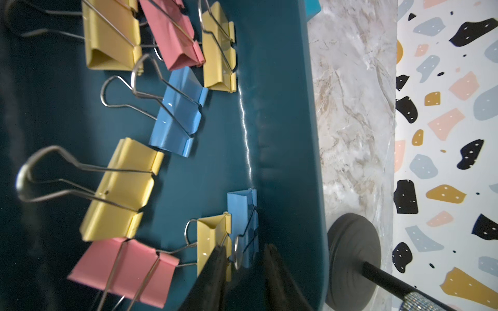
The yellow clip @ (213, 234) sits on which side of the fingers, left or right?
Left
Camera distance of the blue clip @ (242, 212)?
~13.5 centimetres
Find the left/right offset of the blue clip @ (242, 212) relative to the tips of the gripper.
0.3 centimetres left
